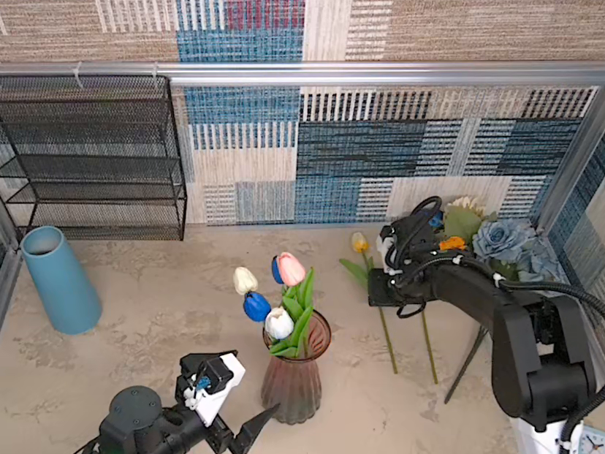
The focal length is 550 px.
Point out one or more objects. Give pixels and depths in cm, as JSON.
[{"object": "black wire shelf rack", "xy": [100, 156], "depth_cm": 113.2}]
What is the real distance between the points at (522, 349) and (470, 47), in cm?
60.8
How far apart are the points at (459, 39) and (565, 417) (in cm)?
66.4
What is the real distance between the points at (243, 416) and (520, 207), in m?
0.905
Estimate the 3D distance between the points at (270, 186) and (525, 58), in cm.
53.6
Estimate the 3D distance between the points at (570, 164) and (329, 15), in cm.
60.6
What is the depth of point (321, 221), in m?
1.282
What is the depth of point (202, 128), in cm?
108.9
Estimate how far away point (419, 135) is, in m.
1.123
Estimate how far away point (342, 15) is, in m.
0.917
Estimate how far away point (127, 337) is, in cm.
106.0
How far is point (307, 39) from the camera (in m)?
0.951
